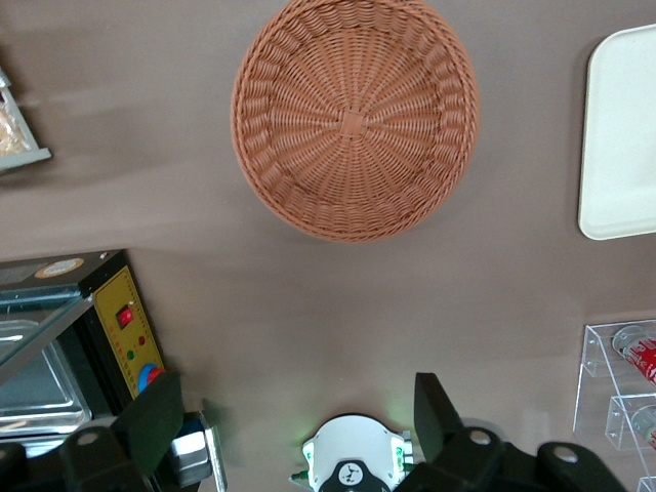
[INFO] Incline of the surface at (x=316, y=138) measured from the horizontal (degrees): 2 degrees
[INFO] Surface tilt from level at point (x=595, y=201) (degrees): 0 degrees
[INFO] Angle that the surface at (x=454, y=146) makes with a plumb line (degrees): 29 degrees
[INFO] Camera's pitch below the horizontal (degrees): 68 degrees
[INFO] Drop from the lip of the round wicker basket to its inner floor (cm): 4 centimeters
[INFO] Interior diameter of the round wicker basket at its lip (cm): 27 centimeters
